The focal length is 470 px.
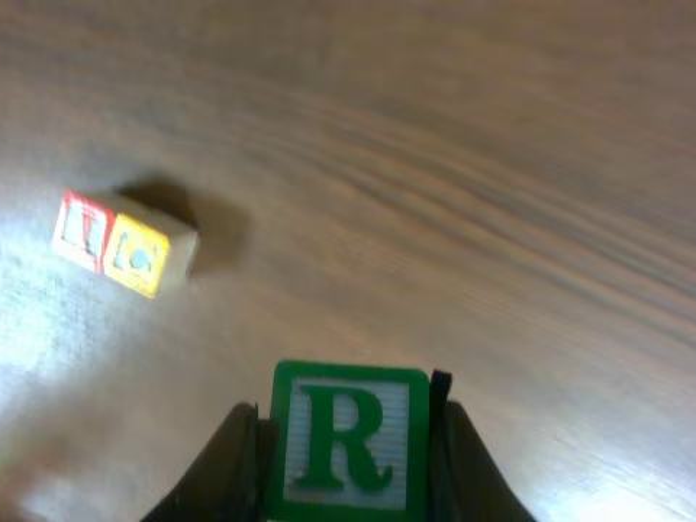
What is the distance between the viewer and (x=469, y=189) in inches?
8.54

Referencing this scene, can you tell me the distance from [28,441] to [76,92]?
0.227m

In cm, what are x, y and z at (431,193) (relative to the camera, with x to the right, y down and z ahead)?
(3.8, -3.1, 22.0)

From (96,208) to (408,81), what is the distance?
15.9 cm

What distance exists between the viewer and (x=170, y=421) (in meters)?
0.272

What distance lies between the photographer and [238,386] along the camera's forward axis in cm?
25.9

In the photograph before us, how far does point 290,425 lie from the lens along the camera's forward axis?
0.081 meters

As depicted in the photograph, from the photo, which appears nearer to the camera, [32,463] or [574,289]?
[574,289]

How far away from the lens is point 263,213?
9.34 inches

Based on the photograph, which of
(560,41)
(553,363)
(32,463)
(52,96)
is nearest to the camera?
(560,41)

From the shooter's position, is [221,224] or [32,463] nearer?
[221,224]

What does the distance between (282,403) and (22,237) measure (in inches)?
10.39

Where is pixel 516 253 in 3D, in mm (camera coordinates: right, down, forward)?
(76, -4, 218)

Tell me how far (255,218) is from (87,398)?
162mm

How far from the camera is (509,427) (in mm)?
234

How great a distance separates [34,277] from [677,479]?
35.6 cm

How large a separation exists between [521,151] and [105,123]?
0.211 metres

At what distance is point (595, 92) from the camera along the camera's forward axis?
0.657 feet

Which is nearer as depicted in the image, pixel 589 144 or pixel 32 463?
pixel 589 144

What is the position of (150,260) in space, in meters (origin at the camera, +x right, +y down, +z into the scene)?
(-0.096, 0.000, 0.221)

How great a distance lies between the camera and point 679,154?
0.653 feet

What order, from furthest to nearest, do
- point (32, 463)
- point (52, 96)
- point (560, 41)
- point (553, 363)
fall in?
point (32, 463) > point (52, 96) > point (553, 363) > point (560, 41)

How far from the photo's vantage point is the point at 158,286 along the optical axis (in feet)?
0.739
